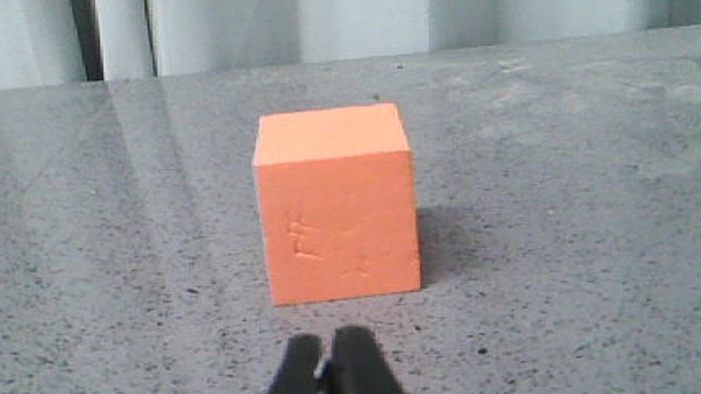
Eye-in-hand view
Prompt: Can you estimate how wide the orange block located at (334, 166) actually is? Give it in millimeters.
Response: Approx. 58 millimeters.

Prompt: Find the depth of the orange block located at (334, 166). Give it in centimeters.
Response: Approx. 30.1 centimeters.

